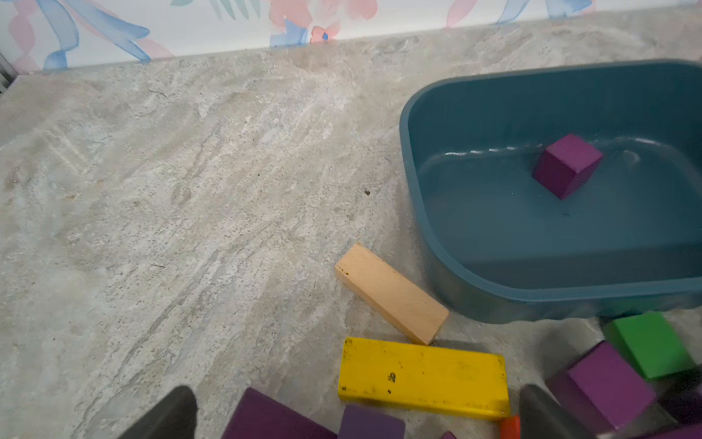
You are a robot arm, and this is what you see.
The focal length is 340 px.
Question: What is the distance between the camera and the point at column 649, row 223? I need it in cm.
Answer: About 23.7 cm.

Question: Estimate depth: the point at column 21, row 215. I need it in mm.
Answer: About 295 mm.

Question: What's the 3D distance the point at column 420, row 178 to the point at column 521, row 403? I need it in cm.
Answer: About 19.8 cm.

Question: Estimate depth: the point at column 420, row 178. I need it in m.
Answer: About 0.274 m.

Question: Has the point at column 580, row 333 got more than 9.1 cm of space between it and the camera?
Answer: Yep.

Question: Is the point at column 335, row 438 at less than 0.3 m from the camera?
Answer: Yep.

